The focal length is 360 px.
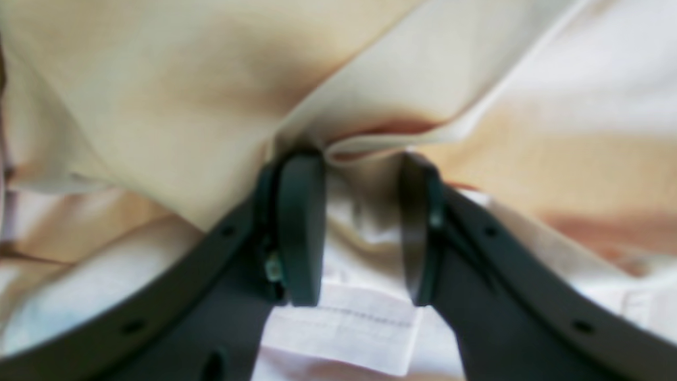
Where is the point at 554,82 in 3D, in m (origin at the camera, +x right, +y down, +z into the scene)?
(0.075, -0.037, 0.120)

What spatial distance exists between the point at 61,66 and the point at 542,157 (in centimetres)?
17.3

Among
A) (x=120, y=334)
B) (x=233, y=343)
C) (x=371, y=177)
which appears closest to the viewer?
(x=120, y=334)

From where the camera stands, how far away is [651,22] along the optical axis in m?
0.111

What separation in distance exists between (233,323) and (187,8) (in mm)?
104

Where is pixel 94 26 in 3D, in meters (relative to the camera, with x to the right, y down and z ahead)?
(-0.083, -0.056, 0.128)

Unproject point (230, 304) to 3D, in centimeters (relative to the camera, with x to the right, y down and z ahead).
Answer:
(-2.2, 2.3, 7.4)

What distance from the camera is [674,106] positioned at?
0.119 metres

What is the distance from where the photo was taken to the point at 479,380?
0.073 m

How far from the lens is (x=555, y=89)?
12.1cm

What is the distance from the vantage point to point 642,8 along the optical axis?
110 mm

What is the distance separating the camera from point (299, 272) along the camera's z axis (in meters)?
0.089

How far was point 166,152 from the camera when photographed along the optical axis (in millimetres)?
134

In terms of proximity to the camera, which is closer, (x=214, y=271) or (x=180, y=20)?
(x=214, y=271)

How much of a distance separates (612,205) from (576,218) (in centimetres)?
1.4

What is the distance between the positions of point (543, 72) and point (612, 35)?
2.3 centimetres

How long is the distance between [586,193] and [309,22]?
11.7 centimetres

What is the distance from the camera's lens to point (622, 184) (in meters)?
0.127

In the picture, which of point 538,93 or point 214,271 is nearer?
point 214,271

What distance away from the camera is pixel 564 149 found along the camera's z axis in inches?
5.01

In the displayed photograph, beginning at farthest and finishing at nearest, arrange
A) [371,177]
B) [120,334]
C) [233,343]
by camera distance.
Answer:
1. [371,177]
2. [233,343]
3. [120,334]

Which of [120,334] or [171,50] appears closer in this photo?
[120,334]

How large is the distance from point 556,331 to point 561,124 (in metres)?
0.098
